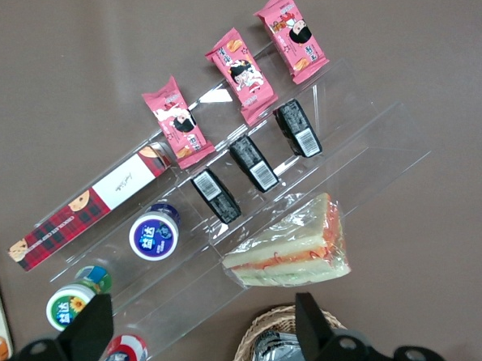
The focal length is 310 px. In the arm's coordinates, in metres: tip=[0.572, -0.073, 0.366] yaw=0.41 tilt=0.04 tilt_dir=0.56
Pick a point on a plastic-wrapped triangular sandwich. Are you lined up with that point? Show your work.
Plastic-wrapped triangular sandwich: at (299, 251)
Spot straight below the gripper: (212, 208)
Gap right in the picture ≈ 0.085 m
Gap up in the picture ≈ -0.026 m
Picture right, in the arm's axes = (cos(yaw), sin(yaw)) = (cos(0.41), sin(0.41)) = (0.917, 0.399)
Picture up, in the arm's axes = (-sin(yaw), cos(yaw)) = (-0.399, 0.917)
Move = gap right × picture right + gap up × picture up = 0.085 × (0.917, 0.399) + (-0.026) × (-0.399, 0.917) = (0.088, 0.010) m
Target = tip + move = (0.572, -0.073) + (0.088, 0.010) = (0.660, -0.063) m
Length of the move = √(0.088² + 0.010²) = 0.089 m
Lined up (within 0.02 m)? 0.089 ≥ 0.02, so no
